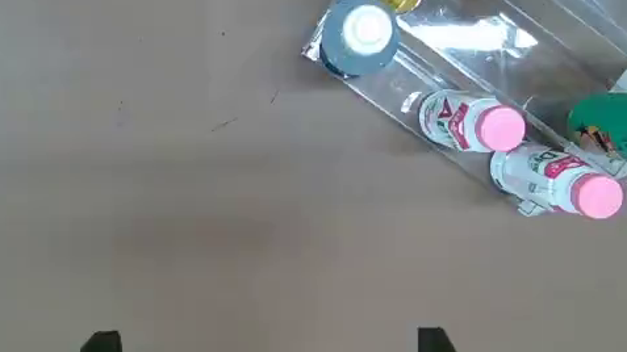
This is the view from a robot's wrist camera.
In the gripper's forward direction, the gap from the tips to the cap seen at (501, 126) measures 0.29m.
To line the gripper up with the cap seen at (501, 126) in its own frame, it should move 0.18m right and 0.05m up.
